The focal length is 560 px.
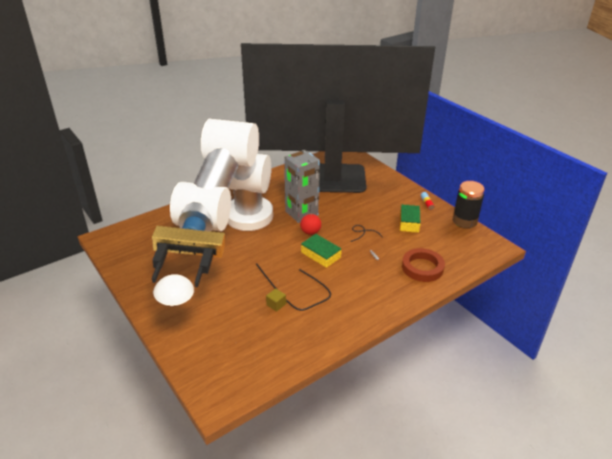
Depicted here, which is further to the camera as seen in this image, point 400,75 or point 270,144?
point 270,144

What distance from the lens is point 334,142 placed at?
173.9 cm

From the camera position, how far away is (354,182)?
5.968ft

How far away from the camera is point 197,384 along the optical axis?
1.19m

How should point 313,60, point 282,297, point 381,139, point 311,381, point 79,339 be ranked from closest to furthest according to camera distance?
1. point 311,381
2. point 282,297
3. point 313,60
4. point 381,139
5. point 79,339

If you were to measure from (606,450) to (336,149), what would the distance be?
129.1cm

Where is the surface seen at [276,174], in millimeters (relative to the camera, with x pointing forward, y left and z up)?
(1874, 98, 185)

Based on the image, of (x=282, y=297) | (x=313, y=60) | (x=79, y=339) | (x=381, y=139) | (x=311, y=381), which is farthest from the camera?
(x=79, y=339)

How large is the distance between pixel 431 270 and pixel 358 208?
0.35 meters

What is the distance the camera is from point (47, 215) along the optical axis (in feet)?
7.77

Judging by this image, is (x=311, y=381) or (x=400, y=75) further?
(x=400, y=75)

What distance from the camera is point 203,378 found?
120.3 centimetres

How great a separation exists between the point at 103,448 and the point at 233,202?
89.5cm

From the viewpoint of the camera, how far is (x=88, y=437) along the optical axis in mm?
1808

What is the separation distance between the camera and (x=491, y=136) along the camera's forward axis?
186.8 centimetres

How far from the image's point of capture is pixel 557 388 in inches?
77.58

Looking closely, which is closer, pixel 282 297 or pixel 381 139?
pixel 282 297

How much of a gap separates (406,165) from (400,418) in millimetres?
982

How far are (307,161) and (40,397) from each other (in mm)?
1257

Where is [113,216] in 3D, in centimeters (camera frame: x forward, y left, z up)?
(278.4, 96.2, 6.4)

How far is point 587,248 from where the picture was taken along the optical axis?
8.542 feet

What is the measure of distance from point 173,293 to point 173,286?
0.051 ft

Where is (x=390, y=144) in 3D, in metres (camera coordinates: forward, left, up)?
(1.767, -0.268, 0.268)
